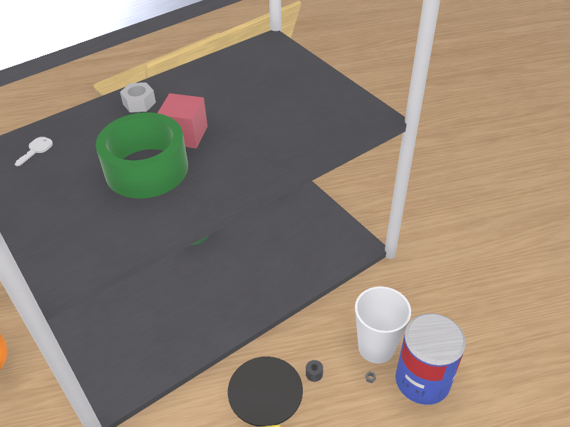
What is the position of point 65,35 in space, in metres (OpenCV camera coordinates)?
(-0.166, -0.135, 0.465)

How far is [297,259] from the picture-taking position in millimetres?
971

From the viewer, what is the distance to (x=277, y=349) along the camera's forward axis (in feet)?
2.86

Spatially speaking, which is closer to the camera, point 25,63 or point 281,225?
point 25,63

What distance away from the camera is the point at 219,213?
0.69 metres

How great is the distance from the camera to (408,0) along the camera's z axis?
1576mm

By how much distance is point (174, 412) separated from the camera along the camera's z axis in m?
0.81

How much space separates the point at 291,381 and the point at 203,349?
0.432 ft

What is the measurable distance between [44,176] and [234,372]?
1.178ft

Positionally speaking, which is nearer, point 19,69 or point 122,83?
point 19,69

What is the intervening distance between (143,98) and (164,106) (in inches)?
2.72

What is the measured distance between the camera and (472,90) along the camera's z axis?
1.30 m

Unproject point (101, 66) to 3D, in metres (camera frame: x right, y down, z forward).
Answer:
(-0.413, -0.332, 1.386)

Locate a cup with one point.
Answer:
(382, 317)

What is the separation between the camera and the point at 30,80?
1.35 m

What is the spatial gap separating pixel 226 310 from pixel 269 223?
184 mm

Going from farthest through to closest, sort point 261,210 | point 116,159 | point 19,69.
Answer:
point 261,210 > point 116,159 > point 19,69

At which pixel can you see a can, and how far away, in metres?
[429, 358], 0.735 metres

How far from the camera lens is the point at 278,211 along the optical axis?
1.05 meters
